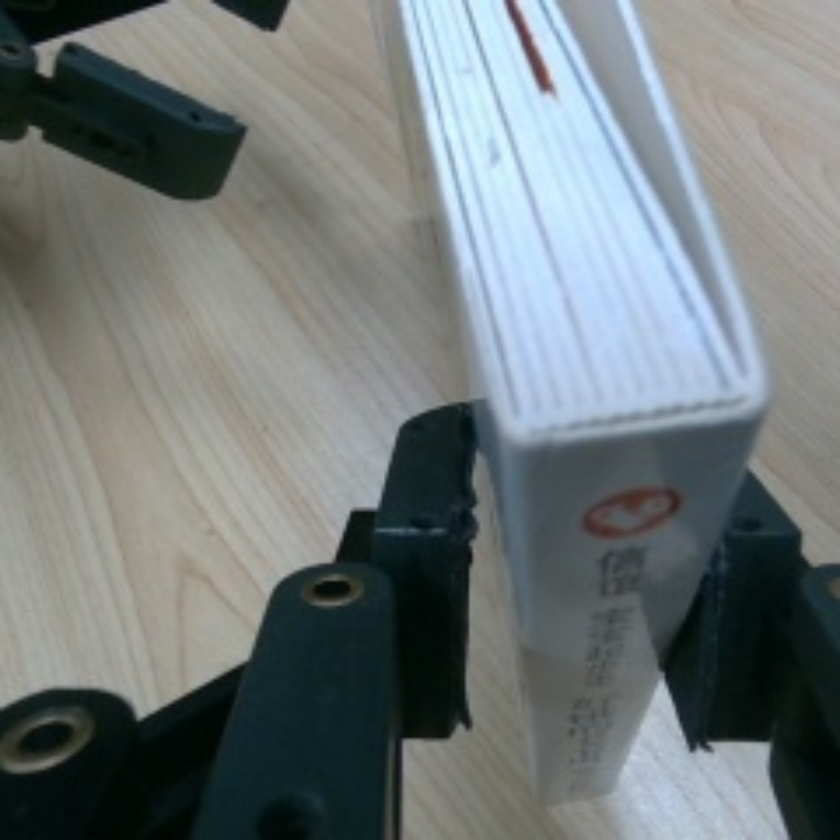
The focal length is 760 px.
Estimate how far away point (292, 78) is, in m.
0.303
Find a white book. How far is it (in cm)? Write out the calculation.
Location: (617, 365)
Opposite edges: (487, 398), (755, 343)
Size in pixels = sqrt((755 - 487)**2 + (398 - 343)**2) = 274 px
Physical size ~ 1.9 cm
Depth = focal length * physical size / size in pixels = 760 * 1.9 / 274 = 5.3 cm
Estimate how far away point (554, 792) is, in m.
0.125
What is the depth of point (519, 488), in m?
0.055
